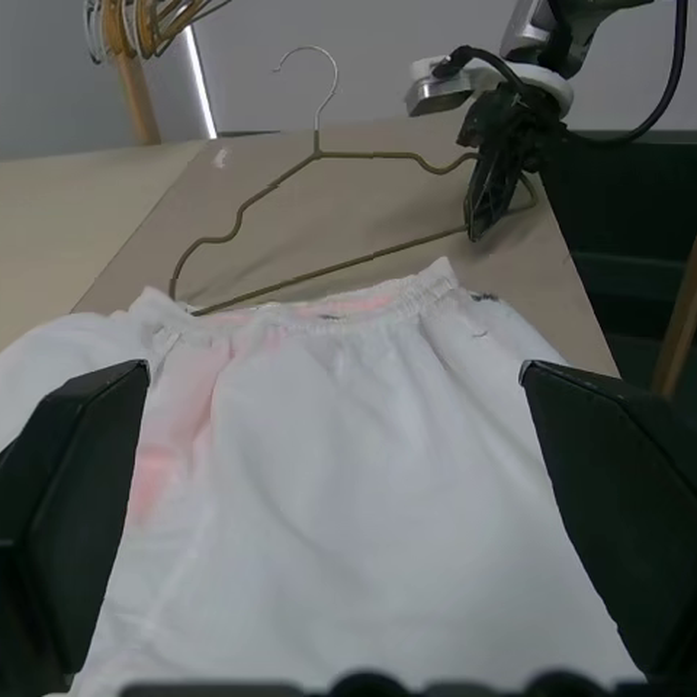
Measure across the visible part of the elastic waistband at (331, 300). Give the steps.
Physical span ~ 23.0 cm
Edge pixels: (149, 319), (457, 287)
Apparent span = sqrt((457 - 149)**2 + (319 - 287)**2) = 310 px
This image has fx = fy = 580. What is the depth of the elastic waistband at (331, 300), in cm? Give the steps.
Depth = focal length * physical span / apparent span = 580 * 23.0 / 310 = 43.0 cm
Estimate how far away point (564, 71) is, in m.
0.413
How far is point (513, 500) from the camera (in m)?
0.265
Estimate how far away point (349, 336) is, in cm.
39.0
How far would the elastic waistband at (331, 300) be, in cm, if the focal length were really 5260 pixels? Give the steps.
Depth = focal length * physical span / apparent span = 5260 * 23.0 / 310 = 390.3 cm
